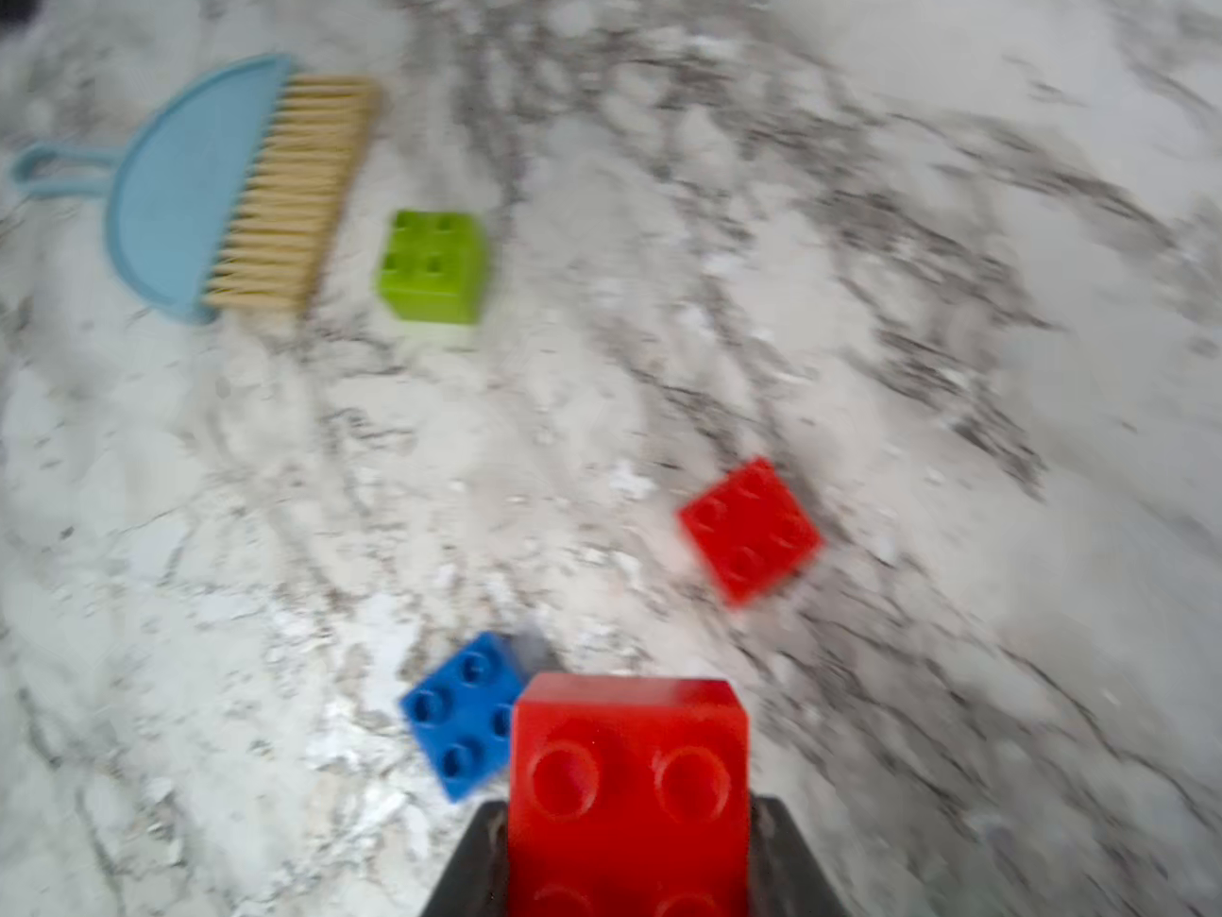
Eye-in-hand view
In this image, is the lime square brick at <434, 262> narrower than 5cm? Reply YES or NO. YES.
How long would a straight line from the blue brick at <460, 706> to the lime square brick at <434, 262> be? 13.8cm.
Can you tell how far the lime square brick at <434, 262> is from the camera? 22.1cm.
